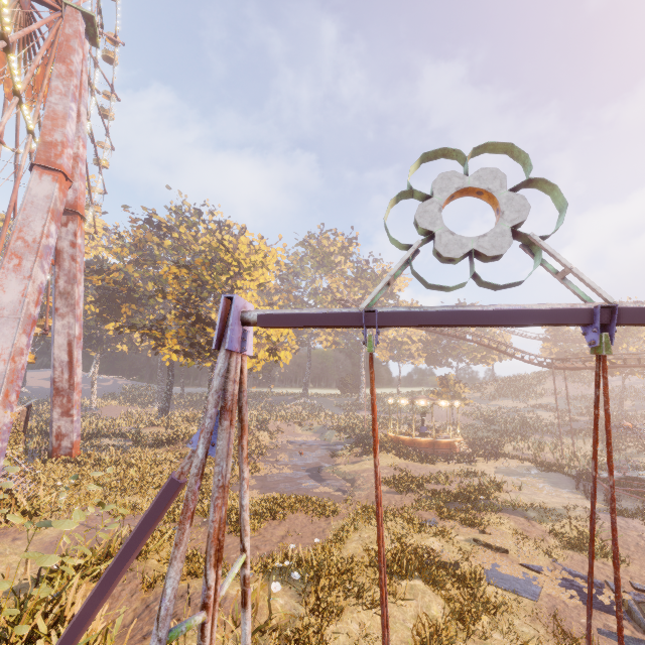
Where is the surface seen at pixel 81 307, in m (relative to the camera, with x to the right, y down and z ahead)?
(-15.40, -0.93, 20.58)

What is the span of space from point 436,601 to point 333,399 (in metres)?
70.6

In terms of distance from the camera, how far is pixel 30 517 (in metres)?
12.2

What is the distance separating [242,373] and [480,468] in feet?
95.8

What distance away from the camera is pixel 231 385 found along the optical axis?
2.38 meters

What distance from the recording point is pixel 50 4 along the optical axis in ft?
57.9

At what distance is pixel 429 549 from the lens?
1159cm

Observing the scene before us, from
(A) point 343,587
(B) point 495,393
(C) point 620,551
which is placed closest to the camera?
(A) point 343,587

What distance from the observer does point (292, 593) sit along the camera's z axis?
823 cm

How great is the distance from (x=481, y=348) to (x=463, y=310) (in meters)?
66.9

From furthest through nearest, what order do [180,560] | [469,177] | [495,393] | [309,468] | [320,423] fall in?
[495,393] → [320,423] → [309,468] → [469,177] → [180,560]

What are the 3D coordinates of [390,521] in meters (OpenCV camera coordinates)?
(2.79, 8.17, 13.23)

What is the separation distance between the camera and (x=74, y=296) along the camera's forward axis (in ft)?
65.4

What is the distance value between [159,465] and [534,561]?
2172cm

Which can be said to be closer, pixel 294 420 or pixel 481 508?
pixel 481 508

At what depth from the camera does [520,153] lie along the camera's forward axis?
2330 millimetres

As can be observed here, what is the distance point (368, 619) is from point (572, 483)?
2210cm

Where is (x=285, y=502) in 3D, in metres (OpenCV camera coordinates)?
(-1.68, 8.22, 14.73)

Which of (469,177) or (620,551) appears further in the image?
(620,551)

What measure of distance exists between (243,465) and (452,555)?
12.4 metres

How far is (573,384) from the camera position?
6419 centimetres

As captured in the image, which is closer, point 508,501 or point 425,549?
point 425,549

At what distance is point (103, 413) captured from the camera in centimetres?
5369
